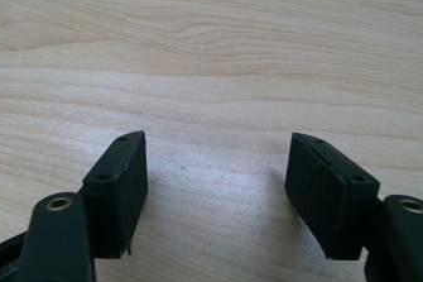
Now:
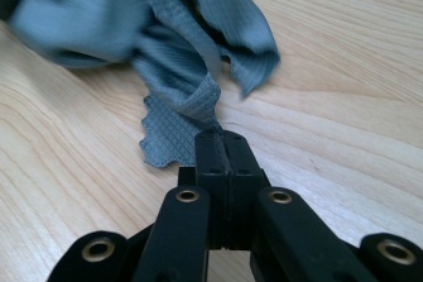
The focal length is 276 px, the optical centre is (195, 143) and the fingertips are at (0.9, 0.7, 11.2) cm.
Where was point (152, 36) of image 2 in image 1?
out of view
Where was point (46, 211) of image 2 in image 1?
out of view
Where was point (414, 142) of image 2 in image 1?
[117, 68]
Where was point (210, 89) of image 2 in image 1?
out of view
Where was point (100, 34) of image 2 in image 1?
out of view
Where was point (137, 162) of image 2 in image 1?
out of view
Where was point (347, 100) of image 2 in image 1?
[67, 49]
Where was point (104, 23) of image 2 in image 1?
out of view
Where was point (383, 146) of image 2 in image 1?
[91, 78]
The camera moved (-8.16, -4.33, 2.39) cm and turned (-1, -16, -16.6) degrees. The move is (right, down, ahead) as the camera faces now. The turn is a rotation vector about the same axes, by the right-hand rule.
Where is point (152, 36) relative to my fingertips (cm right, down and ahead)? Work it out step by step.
Match in image 1: out of view, so can't triangulate
Estimated depth ~ 15.1 cm
Right of the camera = (x - centre x) * depth / focal length = (152 - 195) * 15.1 / 276 = -2.4 cm
Down from the camera = (y - centre y) * depth / focal length = (36 - 143) * 15.1 / 276 = -5.9 cm
Offset = (right, down, depth) - fingertips = (-2.4, -5.9, 15.1) - (0.9, 0.7, 11.2) = (-3.3, -6.6, 3.9) cm
Between the fingers? no
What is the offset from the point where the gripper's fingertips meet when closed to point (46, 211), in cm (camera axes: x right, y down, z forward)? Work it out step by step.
Match in image 1: out of view, so can't triangulate
Estimated depth ~ 11.8 cm
Right of the camera = (x - centre x) * depth / focal length = (46 - 195) * 11.8 / 276 = -6.4 cm
Down from the camera = (y - centre y) * depth / focal length = (211 - 143) * 11.8 / 276 = 2.9 cm
Offset = (right, down, depth) - fingertips = (-6.4, 2.9, 11.8) - (0.9, 0.7, 11.2) = (-7.3, 2.2, 0.6) cm
Between the fingers? no
